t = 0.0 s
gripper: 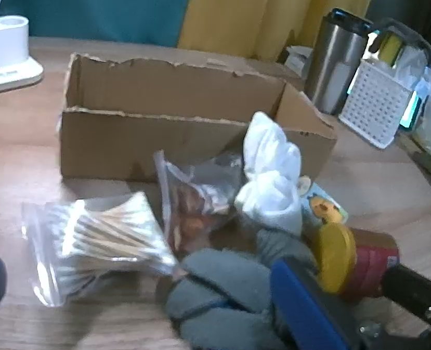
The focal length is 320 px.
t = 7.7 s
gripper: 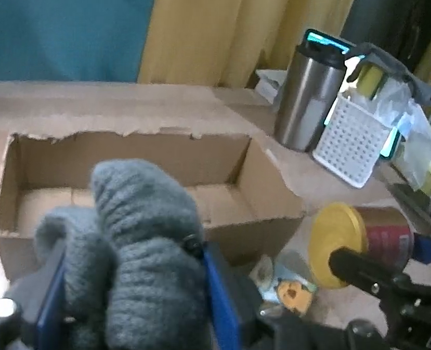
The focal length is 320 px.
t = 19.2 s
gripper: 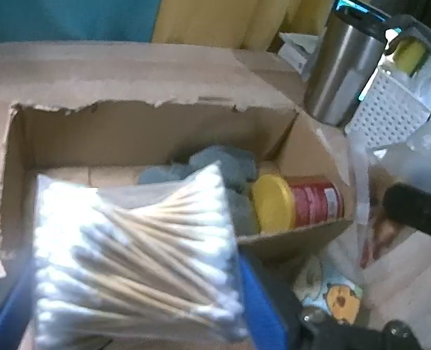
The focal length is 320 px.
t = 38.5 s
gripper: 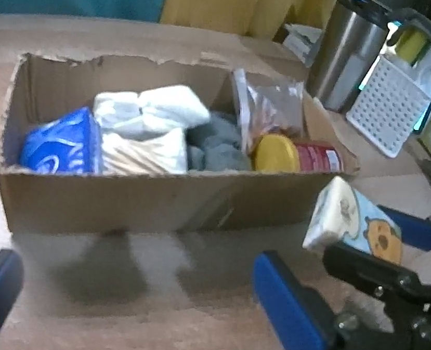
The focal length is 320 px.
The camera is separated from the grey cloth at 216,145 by 24.4 centimetres.
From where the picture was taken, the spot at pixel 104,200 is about 16.2 centimetres away.
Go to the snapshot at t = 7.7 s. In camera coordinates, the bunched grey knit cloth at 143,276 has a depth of 9.0 centimetres.
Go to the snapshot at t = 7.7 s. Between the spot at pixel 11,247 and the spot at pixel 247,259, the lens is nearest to the spot at pixel 11,247.
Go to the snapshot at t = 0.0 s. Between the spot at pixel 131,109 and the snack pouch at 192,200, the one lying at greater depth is the spot at pixel 131,109.
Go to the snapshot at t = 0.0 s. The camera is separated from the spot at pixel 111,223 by 19.2 centimetres.
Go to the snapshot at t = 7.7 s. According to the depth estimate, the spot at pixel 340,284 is 18.2 centimetres from the camera.
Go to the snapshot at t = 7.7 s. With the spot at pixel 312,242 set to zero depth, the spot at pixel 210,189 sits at 16.2 centimetres.
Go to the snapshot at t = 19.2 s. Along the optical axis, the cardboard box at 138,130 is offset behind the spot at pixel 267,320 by 16.2 centimetres.
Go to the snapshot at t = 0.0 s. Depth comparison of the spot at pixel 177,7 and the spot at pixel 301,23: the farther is the spot at pixel 301,23.
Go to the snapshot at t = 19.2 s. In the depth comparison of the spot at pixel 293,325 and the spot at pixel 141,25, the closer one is the spot at pixel 293,325.
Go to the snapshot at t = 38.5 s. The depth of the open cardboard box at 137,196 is 16.7 centimetres.
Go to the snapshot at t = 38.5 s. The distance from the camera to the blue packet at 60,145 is 17.9 centimetres.
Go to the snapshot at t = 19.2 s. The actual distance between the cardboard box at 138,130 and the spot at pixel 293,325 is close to 20.4 centimetres.
